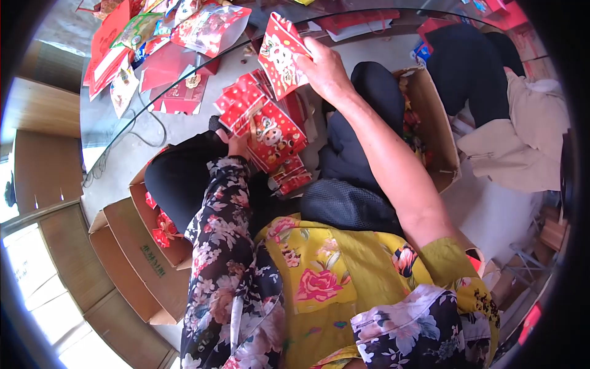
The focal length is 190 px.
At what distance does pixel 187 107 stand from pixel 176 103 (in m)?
0.078

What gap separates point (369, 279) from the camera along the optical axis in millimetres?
195

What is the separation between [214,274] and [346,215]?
0.232m

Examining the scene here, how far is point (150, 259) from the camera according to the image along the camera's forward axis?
21.99 inches

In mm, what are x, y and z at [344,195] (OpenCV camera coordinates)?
(98, 31, 312)

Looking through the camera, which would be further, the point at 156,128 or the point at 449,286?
the point at 156,128

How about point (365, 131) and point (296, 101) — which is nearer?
point (365, 131)

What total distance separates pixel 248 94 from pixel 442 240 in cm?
54.9

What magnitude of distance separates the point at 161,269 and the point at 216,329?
2.125ft

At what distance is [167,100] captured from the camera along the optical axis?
2.559 ft

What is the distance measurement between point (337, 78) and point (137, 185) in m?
0.727

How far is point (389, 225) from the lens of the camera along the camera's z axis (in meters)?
0.305

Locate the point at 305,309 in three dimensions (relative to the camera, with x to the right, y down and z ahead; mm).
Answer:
(22, 154, 180)

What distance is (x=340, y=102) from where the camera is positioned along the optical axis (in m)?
0.245

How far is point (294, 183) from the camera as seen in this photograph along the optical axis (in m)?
0.787

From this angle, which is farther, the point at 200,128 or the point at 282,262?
the point at 200,128

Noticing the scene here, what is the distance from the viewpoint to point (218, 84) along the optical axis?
0.755 meters

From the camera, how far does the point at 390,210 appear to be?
289 mm

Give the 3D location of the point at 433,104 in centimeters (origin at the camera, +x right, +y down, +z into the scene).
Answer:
(50.4, -24.8, 47.1)

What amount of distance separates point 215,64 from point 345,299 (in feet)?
3.087

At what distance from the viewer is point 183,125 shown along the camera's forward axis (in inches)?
31.41

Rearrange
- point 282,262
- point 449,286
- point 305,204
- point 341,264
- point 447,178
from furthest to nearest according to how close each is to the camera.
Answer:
point 447,178, point 305,204, point 282,262, point 341,264, point 449,286

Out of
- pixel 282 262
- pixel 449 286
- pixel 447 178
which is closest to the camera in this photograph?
pixel 449 286
